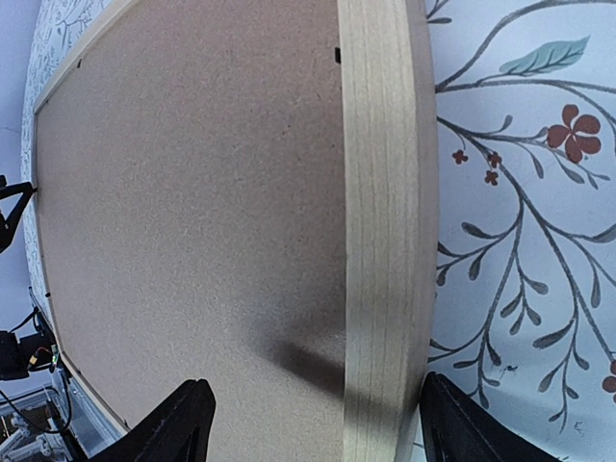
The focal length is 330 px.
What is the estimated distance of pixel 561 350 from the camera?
72 millimetres

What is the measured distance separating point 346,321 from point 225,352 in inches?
2.53

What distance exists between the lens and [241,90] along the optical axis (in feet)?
0.368

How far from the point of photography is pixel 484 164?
0.081m

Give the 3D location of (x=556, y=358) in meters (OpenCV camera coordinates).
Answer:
(0.074, 0.038, 0.073)

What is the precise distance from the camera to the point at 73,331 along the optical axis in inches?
10.92

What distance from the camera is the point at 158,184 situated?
0.146 m

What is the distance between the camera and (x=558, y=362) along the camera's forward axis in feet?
0.239

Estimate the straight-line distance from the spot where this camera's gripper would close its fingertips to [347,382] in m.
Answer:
0.011

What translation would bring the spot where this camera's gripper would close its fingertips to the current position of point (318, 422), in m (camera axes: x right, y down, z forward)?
(0.002, 0.023, 0.021)

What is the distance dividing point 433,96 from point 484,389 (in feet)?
0.300

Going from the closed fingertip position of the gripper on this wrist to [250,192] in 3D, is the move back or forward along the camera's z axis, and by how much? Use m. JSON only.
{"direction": "forward", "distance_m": 0.022}

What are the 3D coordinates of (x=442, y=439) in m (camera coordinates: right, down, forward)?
(0.038, 0.061, 0.077)

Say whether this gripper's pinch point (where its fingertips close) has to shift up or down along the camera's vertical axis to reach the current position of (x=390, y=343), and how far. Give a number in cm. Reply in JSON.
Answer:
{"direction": "up", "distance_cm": 2.1}

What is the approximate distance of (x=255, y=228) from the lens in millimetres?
116

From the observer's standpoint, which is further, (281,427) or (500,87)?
(281,427)

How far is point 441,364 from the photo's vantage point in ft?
0.310

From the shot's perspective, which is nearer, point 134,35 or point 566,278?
point 566,278

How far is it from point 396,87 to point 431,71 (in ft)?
0.059

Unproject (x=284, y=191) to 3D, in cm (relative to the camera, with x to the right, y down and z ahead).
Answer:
(-0.8, -1.3, 10.8)

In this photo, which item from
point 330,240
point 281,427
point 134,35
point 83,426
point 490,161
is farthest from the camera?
point 83,426

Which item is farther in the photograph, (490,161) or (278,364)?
(278,364)

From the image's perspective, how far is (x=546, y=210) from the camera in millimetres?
73

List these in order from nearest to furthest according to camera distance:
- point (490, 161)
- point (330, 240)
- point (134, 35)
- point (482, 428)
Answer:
point (482, 428) < point (490, 161) < point (330, 240) < point (134, 35)

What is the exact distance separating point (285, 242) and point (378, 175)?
0.140 feet

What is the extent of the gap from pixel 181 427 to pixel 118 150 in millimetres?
157

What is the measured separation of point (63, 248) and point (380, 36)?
32.0cm
